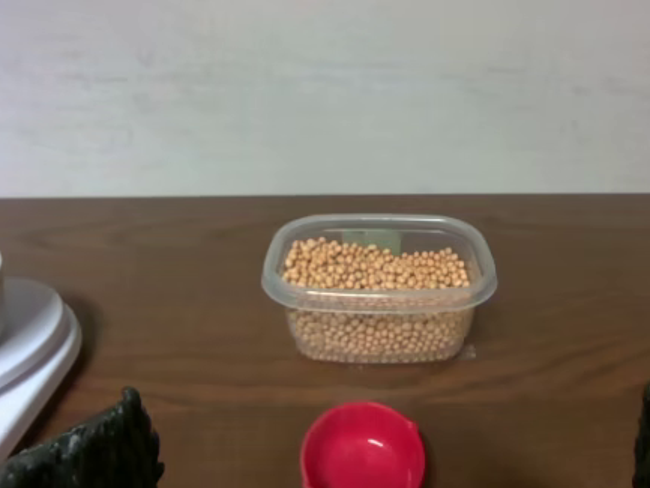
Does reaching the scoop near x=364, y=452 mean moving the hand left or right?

left

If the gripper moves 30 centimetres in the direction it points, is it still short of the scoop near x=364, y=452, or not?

no

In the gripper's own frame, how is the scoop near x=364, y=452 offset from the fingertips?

1.4 centimetres left, 13.4 centimetres down, 13.1 centimetres forward

